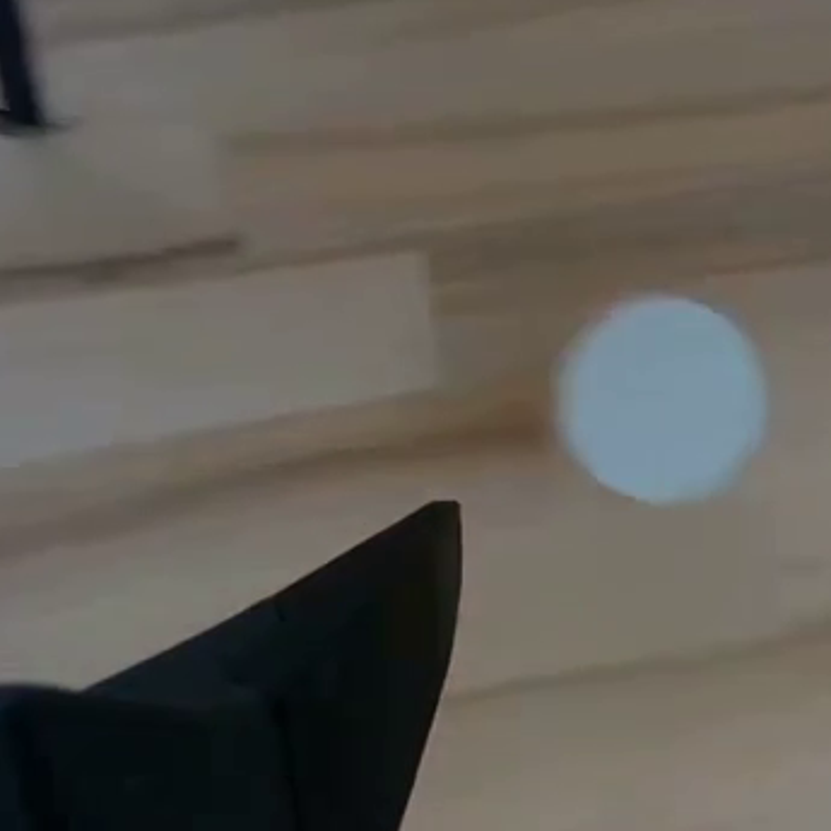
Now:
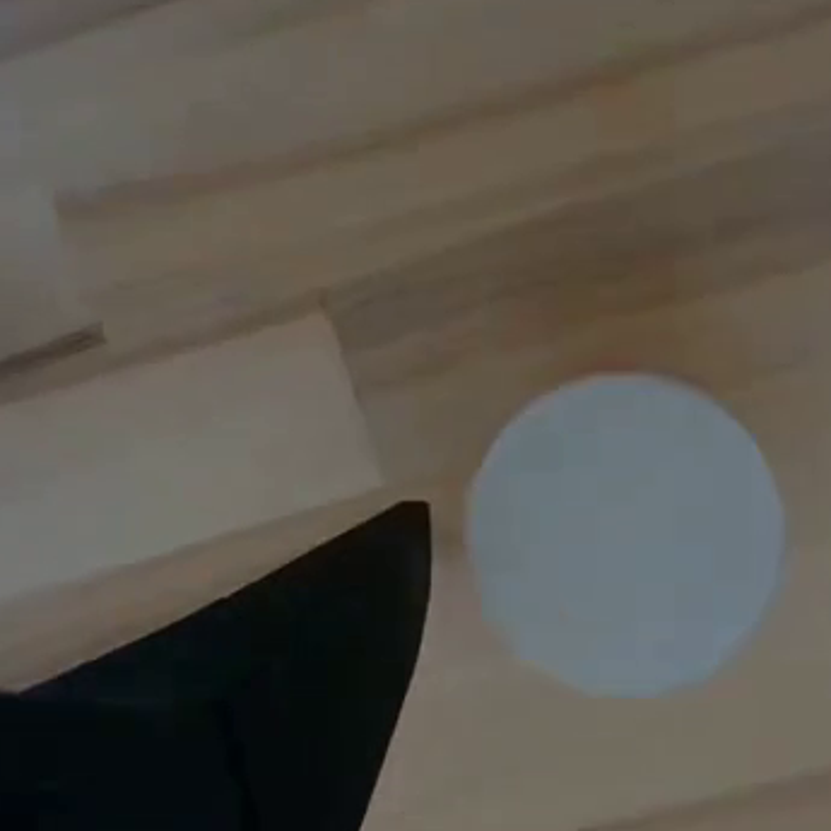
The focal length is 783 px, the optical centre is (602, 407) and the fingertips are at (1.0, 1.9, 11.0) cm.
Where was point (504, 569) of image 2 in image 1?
[578, 414]
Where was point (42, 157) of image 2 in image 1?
[216, 102]
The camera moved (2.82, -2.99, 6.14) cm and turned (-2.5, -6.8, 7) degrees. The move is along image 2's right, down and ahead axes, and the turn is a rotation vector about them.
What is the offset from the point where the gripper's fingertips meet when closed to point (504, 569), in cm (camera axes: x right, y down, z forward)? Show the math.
Same point in image 1: (578, 414)
Lens distortion: small
Without the rotation = (578, 414) rotated by (2.5, 6.8, -7) degrees = (670, 377)
Disparity in y = 377 − 569 = -192 px
Pixels from centre = 377 − 407 = -30 px
Depth = (focal length × move down − pixels from centre × move ahead) ÷ disparity = (783 × (-2.99) − (-30) × 6.14) ÷ (-192) = (-2341.17 − (-184.2)) ÷ (-192) = -2156.97 ÷ (-192) = 11.2 cm
Right of the camera = (x − centre x) × depth ÷ focal length = (504 − 602) × 11.2 ÷ 783 = -1.4 cm
Down from the camera = (y − centre y) × depth ÷ focal length = (569 − 407) × 11.2 ÷ 783 = 2.3 cm
Offset = (right, down, depth) − fingertips = (-1.4, 2.3, 11.2) − (1.0, 1.9, 11.0) = (-2.4, 0.4, 0.2) cm
Is that point where the fingertips would close? maybe
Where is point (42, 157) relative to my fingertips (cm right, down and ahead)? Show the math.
Same point in image 1: (216, 102)
Lens distortion: small
Without the rotation = (216, 102) rotated by (2.5, 6.8, -7) degrees = (286, 122)
Disparity in x = 286 − 42 = 244 px
Pixels from centre = 286 − 602 = -316 px
Depth = (focal length × move right − pixels from centre × move ahead) ÷ disparity = (783 × 2.82 − (-316) × 6.14) ÷ 244 = (2208.06 − (-1940.24)) ÷ 244 = 4148.3 ÷ 244 = 17.0 cm
Right of the camera ≈ -12.3 cm
Down from the camera ≈ -5.5 cm
Offset = (right, down, depth) − fingertips = (-12.3, -5.5, 17.0) − (1.0, 1.9, 11.0) = (-13.3, -7.4, 6.0) cm
Is that point where the fingertips would close? no
